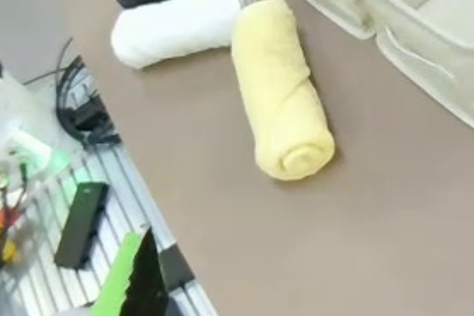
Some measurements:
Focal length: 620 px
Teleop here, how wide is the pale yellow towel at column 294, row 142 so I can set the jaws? Roughly 81 mm
